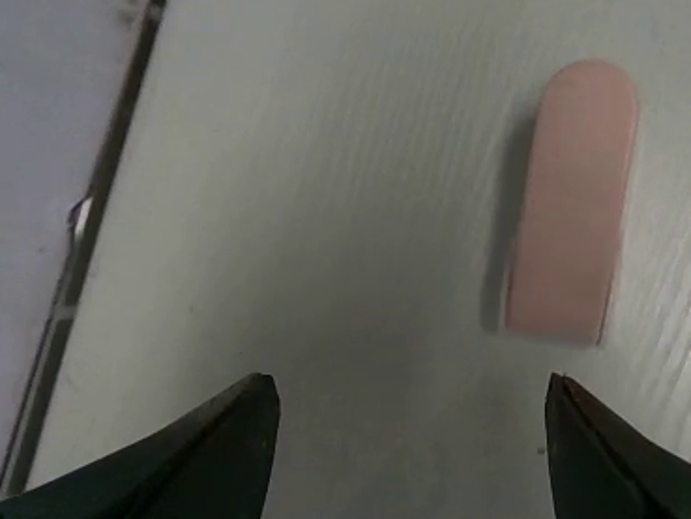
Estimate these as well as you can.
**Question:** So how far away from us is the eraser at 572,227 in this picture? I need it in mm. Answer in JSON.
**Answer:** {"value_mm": 159}

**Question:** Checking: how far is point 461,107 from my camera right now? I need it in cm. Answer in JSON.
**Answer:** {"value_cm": 20.3}

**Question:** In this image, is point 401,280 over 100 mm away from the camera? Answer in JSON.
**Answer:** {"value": true}

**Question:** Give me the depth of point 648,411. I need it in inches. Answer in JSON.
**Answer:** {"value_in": 7.2}

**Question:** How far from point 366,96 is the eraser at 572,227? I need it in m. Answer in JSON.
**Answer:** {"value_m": 0.078}

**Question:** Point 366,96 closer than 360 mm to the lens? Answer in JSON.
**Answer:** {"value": true}

